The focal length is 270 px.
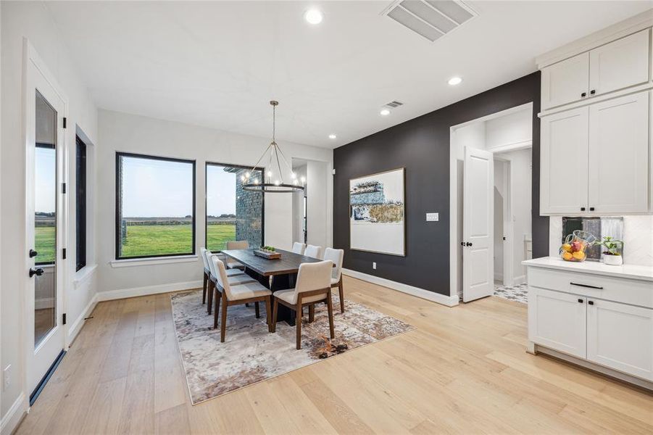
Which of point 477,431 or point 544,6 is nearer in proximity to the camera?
point 477,431

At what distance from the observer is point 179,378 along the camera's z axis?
2.22m

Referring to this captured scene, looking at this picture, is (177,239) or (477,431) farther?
(177,239)

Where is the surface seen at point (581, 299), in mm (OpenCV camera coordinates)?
(2143, 685, 2291)

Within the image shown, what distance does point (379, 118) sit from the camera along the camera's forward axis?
4625 mm

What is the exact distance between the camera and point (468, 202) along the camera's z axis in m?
4.16

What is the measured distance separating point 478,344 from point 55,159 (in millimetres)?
4394

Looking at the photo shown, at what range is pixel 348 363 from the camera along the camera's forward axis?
245cm

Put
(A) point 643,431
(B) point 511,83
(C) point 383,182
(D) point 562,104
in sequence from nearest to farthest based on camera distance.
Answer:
(A) point 643,431
(D) point 562,104
(B) point 511,83
(C) point 383,182

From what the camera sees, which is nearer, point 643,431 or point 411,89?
point 643,431

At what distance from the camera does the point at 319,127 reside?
5000 millimetres

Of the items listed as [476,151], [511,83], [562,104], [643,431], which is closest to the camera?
[643,431]

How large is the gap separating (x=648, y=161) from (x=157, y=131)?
604 centimetres

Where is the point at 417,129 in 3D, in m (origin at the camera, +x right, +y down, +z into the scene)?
(1.53, -1.48, 4.60)

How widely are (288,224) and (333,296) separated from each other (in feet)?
6.84

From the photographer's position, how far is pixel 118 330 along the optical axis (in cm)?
312

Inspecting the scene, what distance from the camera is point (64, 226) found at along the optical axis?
257 cm

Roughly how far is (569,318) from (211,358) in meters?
3.20

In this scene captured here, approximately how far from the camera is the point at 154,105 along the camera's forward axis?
403 centimetres

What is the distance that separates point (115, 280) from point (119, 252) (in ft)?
1.43

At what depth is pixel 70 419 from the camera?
1.77 m

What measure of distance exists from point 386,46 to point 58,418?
3.87m

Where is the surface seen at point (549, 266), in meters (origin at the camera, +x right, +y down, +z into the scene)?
(2.01, 0.44, 2.45)
